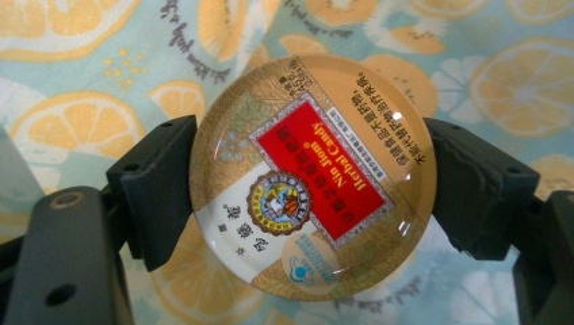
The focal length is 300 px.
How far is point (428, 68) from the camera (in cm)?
15.8
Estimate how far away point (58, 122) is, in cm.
15.1
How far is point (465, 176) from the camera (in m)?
0.07
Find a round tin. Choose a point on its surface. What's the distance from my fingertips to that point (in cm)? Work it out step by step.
Where the fingertips would meet: pixel (300, 149), depth ≈ 10.8 cm
Round tin: pixel (313, 168), depth ≈ 7.5 cm
Forward = object depth - fingertip depth = 7.5 - 10.8 = -3.3 cm
Right of the fingertips ≈ 0.2 cm
Down from the fingertips ≈ 0.6 cm
Total distance = sqrt(forward^2 + right^2 + down^2) = sqrt((-3.3)^2 + 0.2^2 + 0.6^2) = 3.4 cm
